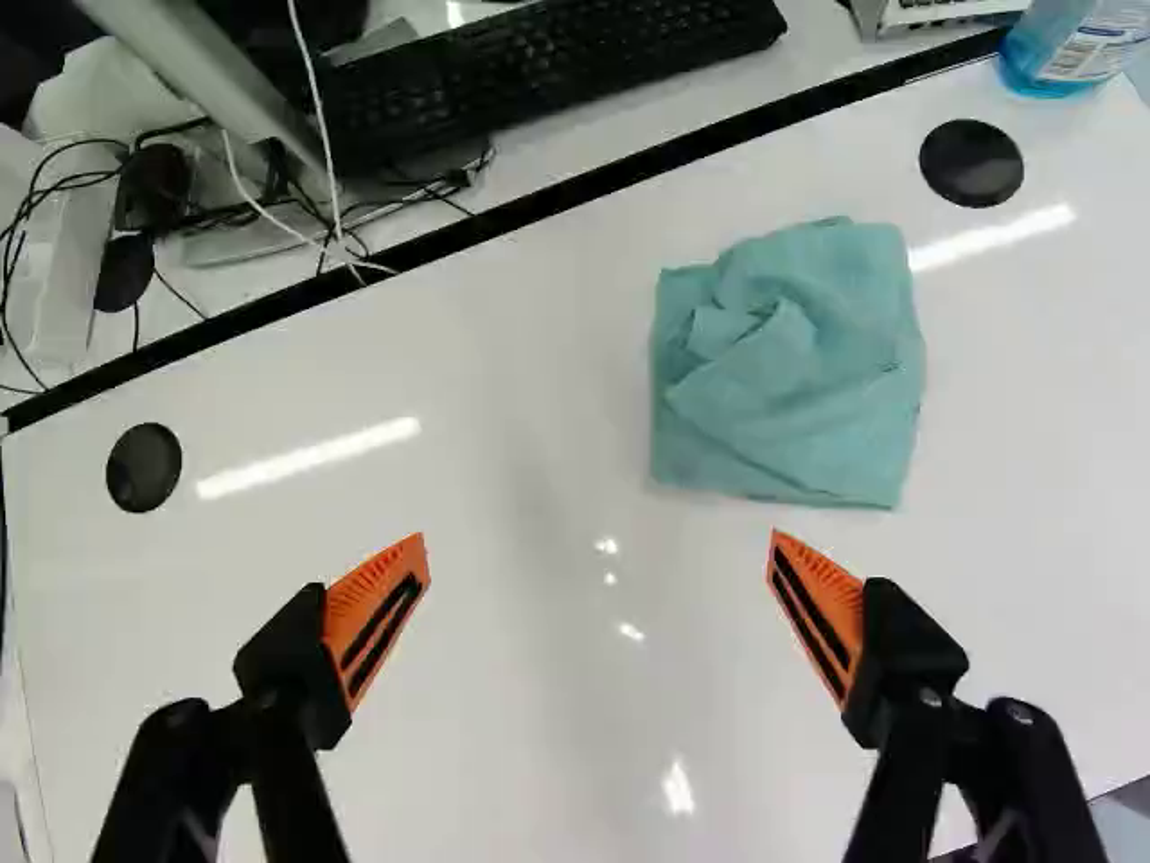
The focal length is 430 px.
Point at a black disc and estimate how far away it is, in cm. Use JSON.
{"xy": [971, 162], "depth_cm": 37.1}
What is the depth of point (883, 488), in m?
0.328
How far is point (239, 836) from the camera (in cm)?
35.4
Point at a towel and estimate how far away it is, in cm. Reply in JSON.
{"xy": [787, 367], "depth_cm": 32.3}
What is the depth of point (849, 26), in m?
0.398
